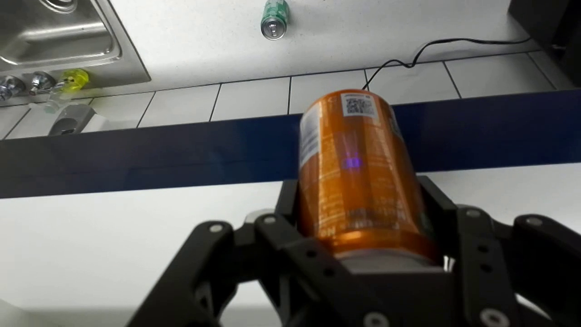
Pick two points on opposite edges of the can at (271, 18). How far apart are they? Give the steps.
Actual size ≈ 5.5 cm
Edge pixels: (262, 17), (287, 21)
Size in the image = √((287 − 262)² + (21 − 17)²) = 25 px
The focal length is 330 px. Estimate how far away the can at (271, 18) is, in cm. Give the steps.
Distance from the camera = focal length × actual size / size in the image = 330 × 5.5 / 25 = 72.6 cm
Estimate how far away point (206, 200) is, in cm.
24.9
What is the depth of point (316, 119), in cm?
17.0
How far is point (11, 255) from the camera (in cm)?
33.1
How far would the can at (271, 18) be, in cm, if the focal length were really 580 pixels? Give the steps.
Distance from the camera = focal length × actual size / size in the image = 580 × 5.5 / 25 = 127.6 cm
